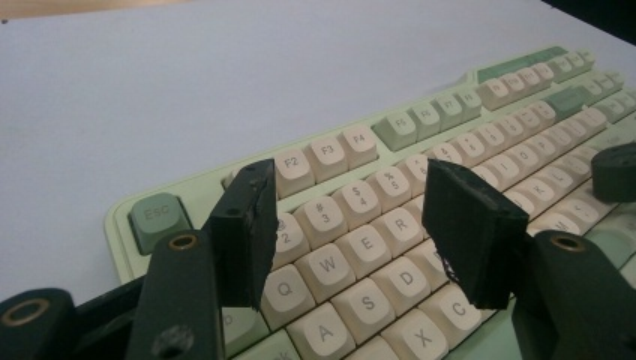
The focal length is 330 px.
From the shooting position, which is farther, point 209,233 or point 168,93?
point 168,93

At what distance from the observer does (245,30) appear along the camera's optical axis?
0.287 meters

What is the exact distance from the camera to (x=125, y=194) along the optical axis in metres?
0.166

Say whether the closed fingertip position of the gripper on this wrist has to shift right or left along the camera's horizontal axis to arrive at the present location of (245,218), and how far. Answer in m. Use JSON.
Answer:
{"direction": "left", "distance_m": 0.026}

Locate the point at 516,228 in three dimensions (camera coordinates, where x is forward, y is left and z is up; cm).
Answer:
(6.9, -4.2, -1.0)

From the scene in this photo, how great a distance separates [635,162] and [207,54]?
0.272 meters

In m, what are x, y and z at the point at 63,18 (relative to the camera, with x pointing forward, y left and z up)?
(0.260, 0.205, 0.130)

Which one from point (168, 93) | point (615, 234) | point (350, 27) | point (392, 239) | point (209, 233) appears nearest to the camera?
point (209, 233)

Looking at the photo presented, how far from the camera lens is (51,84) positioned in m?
0.209

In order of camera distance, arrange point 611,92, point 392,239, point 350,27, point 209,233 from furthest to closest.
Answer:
point 350,27 → point 611,92 → point 392,239 → point 209,233

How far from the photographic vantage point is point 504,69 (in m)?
0.239

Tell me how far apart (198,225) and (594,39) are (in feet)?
1.638

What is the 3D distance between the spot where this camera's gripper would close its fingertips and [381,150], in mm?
64

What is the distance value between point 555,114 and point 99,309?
0.836ft

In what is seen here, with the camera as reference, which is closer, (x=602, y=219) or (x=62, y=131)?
(x=602, y=219)

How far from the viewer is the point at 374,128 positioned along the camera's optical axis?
17.6 cm

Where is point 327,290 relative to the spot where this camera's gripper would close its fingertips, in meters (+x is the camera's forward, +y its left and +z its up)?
(0.006, 0.006, -0.038)

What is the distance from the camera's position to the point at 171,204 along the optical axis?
0.120m

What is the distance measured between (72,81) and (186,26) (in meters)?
0.105

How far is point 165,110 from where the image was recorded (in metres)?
0.209

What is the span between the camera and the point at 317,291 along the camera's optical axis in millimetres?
117

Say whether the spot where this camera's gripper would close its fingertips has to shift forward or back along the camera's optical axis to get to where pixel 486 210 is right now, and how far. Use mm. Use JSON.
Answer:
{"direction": "back", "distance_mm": 40}

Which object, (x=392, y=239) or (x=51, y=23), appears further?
(x=51, y=23)

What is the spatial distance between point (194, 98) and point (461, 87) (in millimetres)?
179

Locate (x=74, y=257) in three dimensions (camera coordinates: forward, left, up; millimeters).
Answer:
(142, 107, -34)

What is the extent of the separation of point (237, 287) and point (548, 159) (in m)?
0.189

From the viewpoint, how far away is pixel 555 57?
0.803 feet
